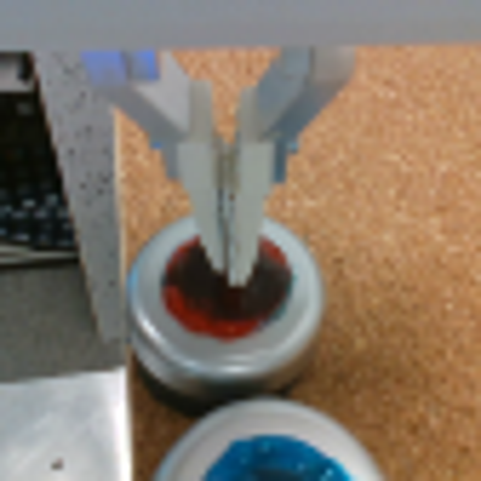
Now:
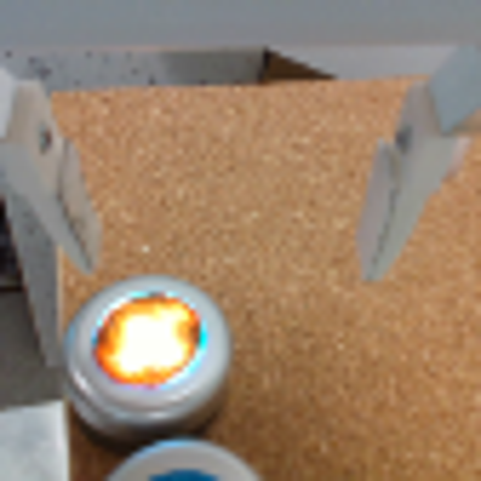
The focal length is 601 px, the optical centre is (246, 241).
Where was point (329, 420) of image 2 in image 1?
[437, 390]
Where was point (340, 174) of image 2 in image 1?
[440, 111]
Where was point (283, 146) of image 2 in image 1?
[372, 82]
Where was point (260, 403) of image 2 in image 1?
[353, 366]
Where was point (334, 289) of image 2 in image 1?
[438, 239]
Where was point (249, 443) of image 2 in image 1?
[341, 411]
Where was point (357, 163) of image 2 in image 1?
[460, 99]
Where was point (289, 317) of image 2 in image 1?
[385, 269]
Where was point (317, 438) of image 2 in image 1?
[424, 409]
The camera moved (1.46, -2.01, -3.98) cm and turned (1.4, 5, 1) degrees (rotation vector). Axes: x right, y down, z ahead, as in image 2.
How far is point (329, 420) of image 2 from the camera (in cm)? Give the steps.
Match in image 1: (437, 390)
Lens distortion: small
Without the rotation = (437, 390) rotated by (-1.4, -5, -1) degrees = (384, 399)
Disparity in x = 384 - 329 = 55 px
Pixels from centre = 384 - 246 = 138 px
Depth = (focal length * move right - pixels from centre * move ahead) / disparity = (601 * 1.46 - 138 * (-3.98)) / 55 = (877.46 - (-549.24)) / 55 = 1426.7 / 55 = 25.9 cm
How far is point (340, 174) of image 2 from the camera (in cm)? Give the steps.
Match in image 1: (440, 111)
Lens distortion: small
Without the rotation = (440, 111) rotated by (-1.4, -5, -1) degrees = (381, 126)
Disparity in y = 126 - 174 = -48 px
Pixels from centre = 126 - 241 = -115 px
Depth = (focal length * move down - pixels from centre * move ahead) / disparity = (601 * (-2.01) - (-115) * (-3.98)) / (-48) = (-1208.01 - 457.7) / (-48) = -1665.71 / (-48) = 34.7 cm
